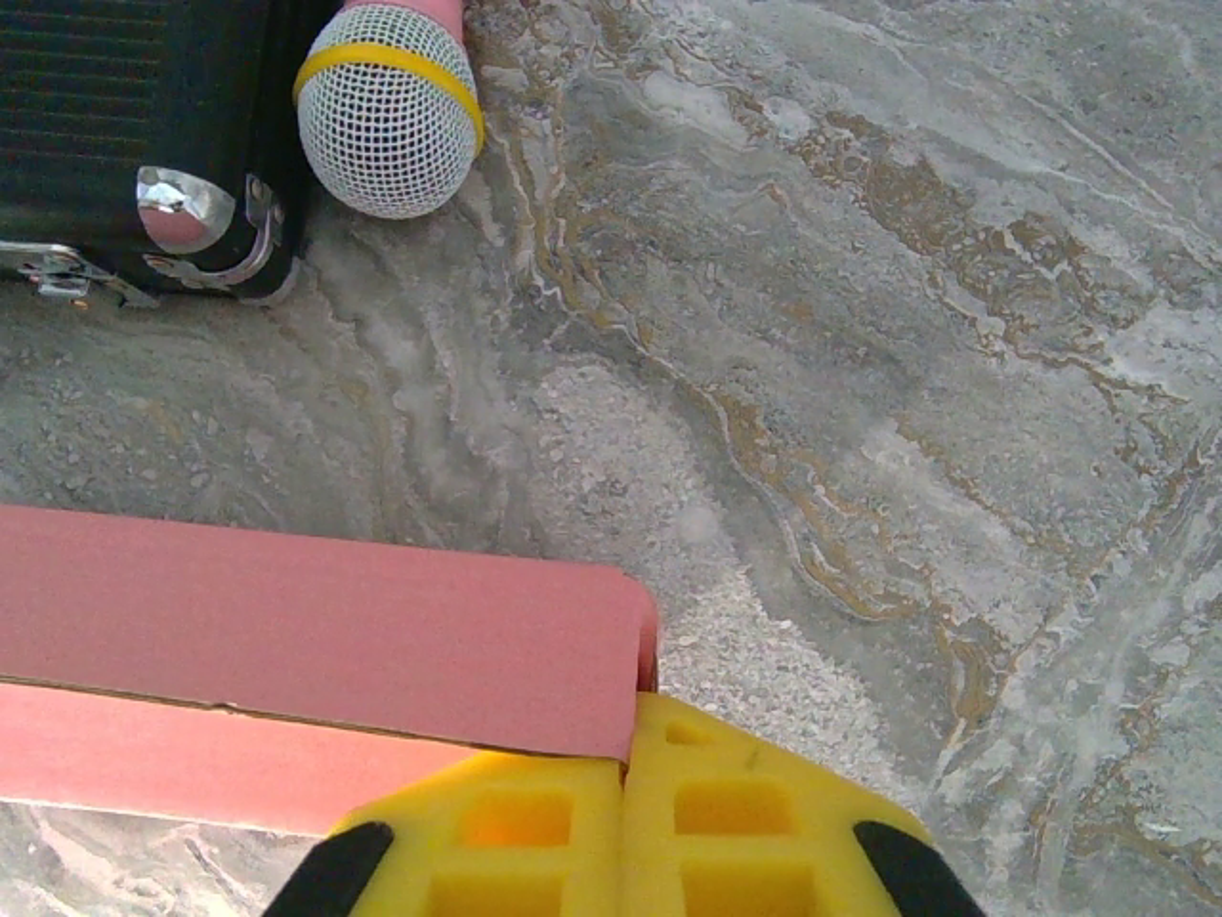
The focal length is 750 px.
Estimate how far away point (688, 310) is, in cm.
23.5
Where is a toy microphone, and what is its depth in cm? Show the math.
Location: (388, 106)
Opposite edges: (298, 122), (473, 93)
Size in the image = √((473 − 298)² + (122 − 93)²) = 177 px
Actual size ≈ 4.8 cm
Depth = focal length × actual size / size in the image = 750 × 4.8 / 177 = 20.3 cm
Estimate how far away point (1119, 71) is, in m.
0.245
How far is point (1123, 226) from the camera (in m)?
0.238
